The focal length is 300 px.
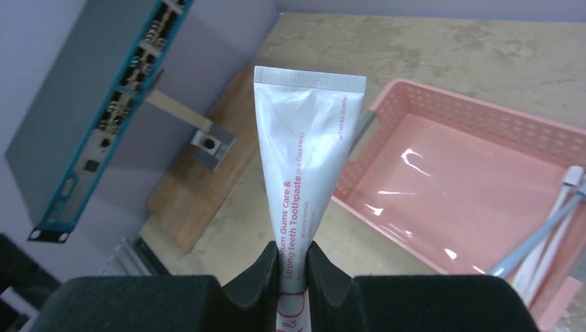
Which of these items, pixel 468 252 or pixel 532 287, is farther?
pixel 468 252

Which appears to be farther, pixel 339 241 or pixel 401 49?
pixel 401 49

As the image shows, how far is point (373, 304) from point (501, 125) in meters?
0.43

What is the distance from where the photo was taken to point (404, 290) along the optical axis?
0.110 ft

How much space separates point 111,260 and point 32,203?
1.324 feet

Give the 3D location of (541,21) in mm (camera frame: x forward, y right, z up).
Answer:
(465, 382, 232)

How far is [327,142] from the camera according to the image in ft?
0.43

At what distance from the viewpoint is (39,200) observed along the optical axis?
0.40 metres

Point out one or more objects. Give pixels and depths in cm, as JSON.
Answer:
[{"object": "toothpaste tube", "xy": [307, 159], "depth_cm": 13.0}]

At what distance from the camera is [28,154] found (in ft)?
1.57

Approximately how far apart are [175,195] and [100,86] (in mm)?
358

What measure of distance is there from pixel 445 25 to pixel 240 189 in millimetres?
506

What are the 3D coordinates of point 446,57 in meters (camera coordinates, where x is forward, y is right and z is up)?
(0.521, 0.260, 0.197)

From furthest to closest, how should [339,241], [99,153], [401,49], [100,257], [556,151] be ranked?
[100,257]
[401,49]
[339,241]
[99,153]
[556,151]

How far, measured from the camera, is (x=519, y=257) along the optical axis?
34.5 centimetres

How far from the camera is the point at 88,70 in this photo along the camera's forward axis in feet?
1.46

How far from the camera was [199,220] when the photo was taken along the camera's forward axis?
0.64 metres

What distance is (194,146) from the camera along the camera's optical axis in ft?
2.47
